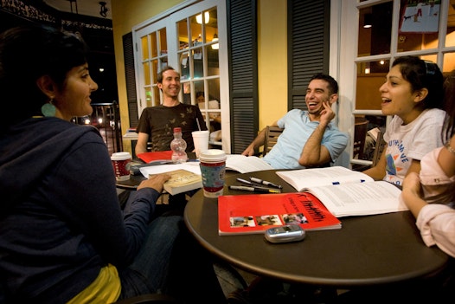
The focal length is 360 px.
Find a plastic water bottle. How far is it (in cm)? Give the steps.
Pixel: (178, 147)
Edge pixels: (177, 126), (179, 163)
Size in the image = √((179 - 177)² + (163 - 126)²) = 37 px
True size ≈ 15.4 cm
Depth = focal length × true size / size in the image = 360 × 15.4 / 37 = 149.8 cm
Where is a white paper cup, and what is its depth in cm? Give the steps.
Pixel: (213, 171)
Edge pixels: (213, 149), (213, 197)
Size in the image = 197 - 149 = 48 px
True size ≈ 12.6 cm
Depth = focal length × true size / size in the image = 360 × 12.6 / 48 = 94.5 cm
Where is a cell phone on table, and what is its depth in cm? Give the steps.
Pixel: (285, 234)
Edge pixels: (264, 235), (304, 232)
Size in the image = √((304 - 264)² + (235 - 232)²) = 40 px
True size ≈ 8.4 cm
Depth = focal length × true size / size in the image = 360 × 8.4 / 40 = 75.6 cm
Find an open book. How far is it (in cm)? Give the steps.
Pixel: (346, 190)
Edge pixels: (277, 173), (406, 208)
Size in the image = √((406 - 277)² + (208 - 173)²) = 134 px
True size ≈ 35.2 cm
Depth = focal length × true size / size in the image = 360 × 35.2 / 134 = 94.6 cm
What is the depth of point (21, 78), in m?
0.744
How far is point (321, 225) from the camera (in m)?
0.777
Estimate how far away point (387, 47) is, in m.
1.660
